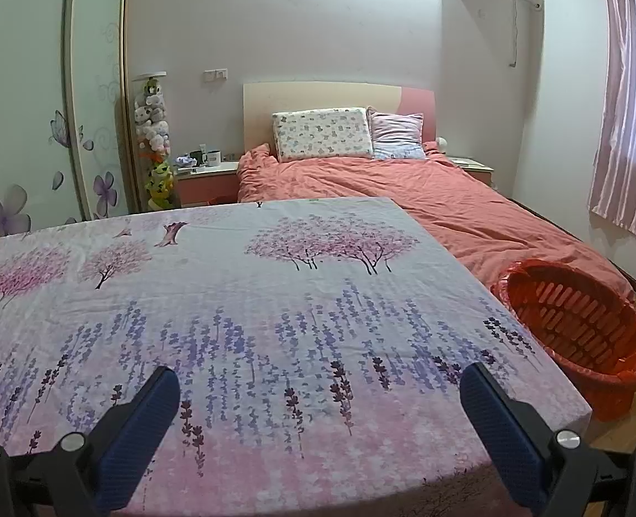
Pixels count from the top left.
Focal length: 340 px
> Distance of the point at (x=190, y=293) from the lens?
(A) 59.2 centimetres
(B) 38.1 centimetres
(B) 38.1 centimetres
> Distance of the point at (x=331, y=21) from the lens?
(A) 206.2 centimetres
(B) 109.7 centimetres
(A) 206.2 centimetres
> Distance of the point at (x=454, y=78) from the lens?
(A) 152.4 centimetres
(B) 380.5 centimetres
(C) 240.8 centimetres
(C) 240.8 centimetres
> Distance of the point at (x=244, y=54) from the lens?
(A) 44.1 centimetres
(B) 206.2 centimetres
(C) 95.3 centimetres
(B) 206.2 centimetres
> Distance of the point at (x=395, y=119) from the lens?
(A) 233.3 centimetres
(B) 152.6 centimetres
(A) 233.3 centimetres
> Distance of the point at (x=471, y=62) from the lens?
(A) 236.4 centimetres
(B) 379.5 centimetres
(A) 236.4 centimetres
